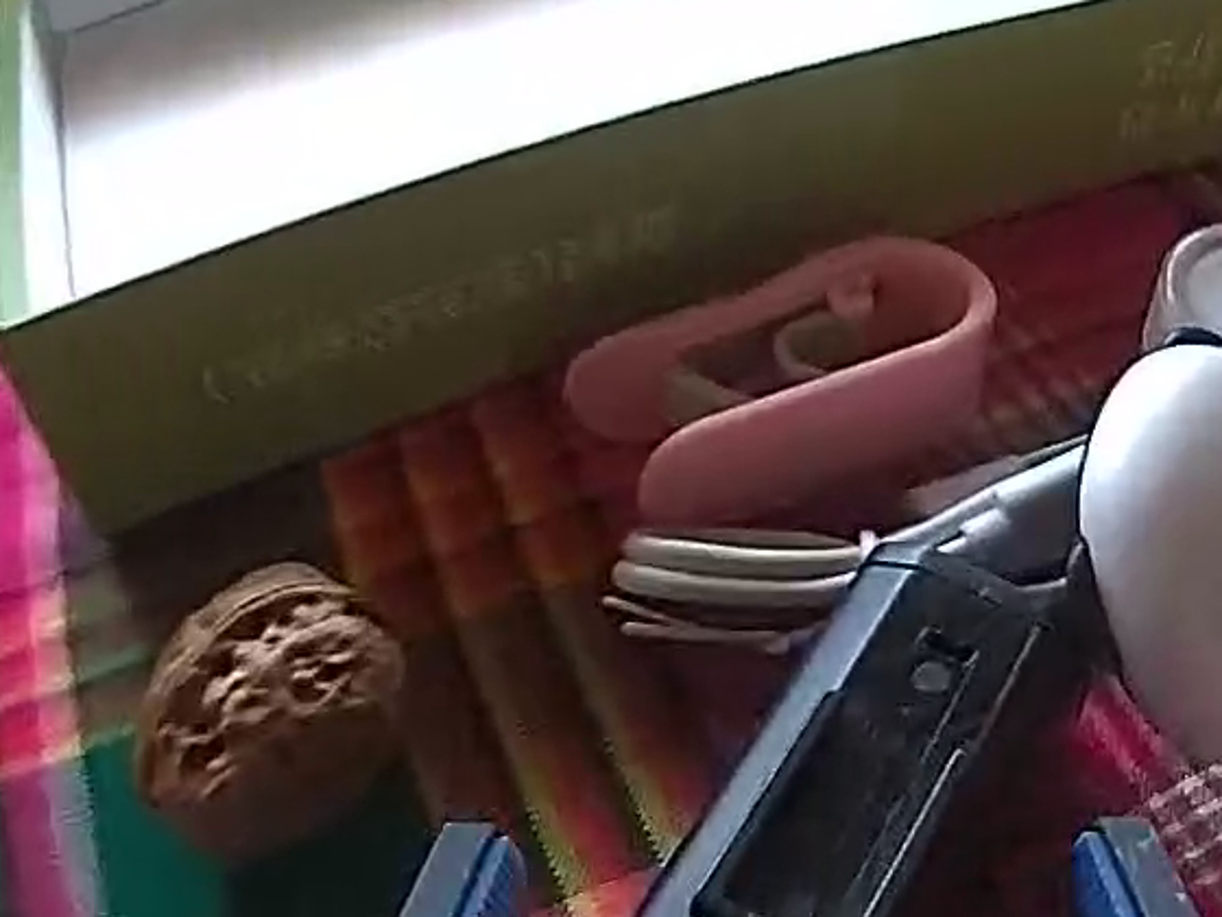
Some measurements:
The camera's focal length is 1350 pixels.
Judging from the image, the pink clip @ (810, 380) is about four centimetres long.
